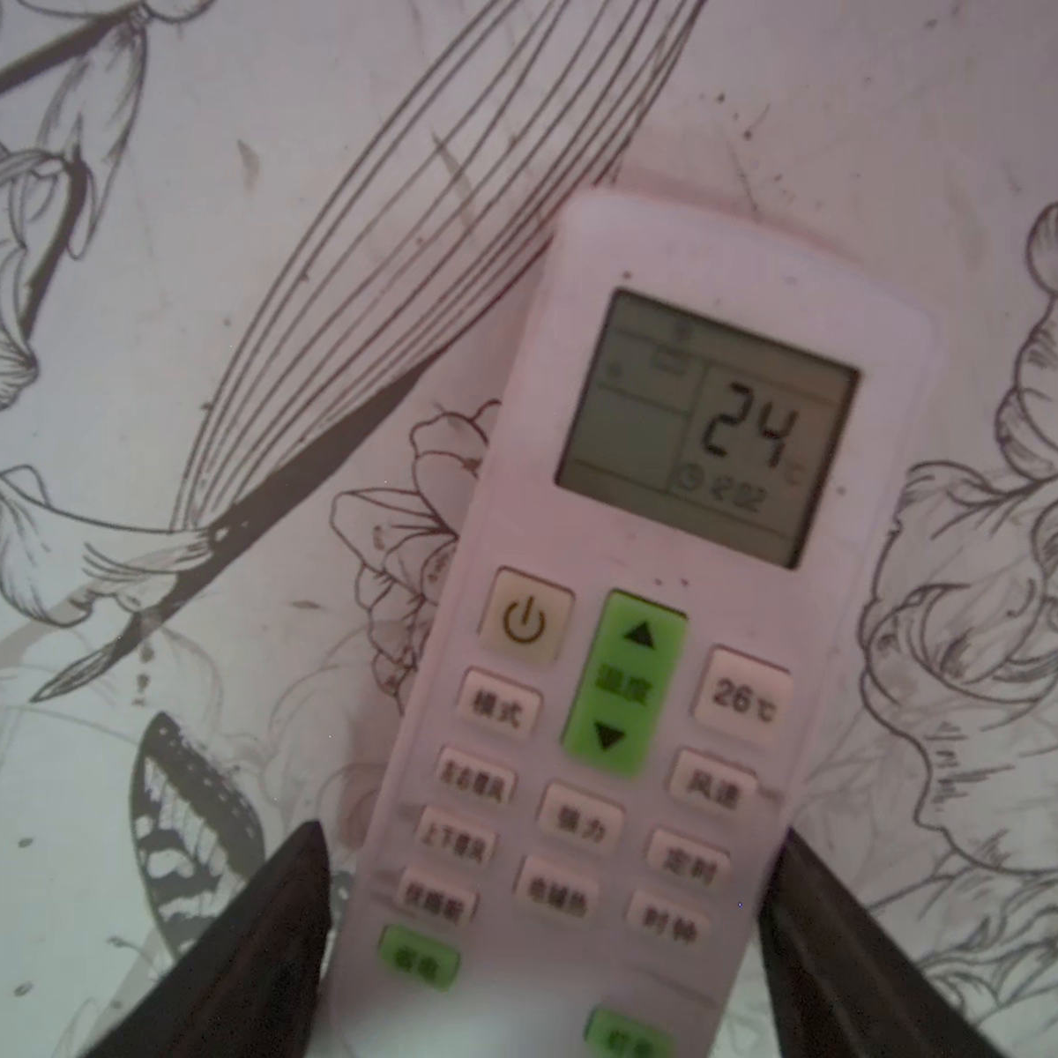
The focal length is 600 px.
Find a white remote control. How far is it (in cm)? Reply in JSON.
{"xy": [638, 651], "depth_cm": 7.8}
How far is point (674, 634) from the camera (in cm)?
7.8
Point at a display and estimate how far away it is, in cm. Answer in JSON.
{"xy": [709, 424], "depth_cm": 7.8}
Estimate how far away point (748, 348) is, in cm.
7.7
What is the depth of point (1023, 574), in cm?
9.5
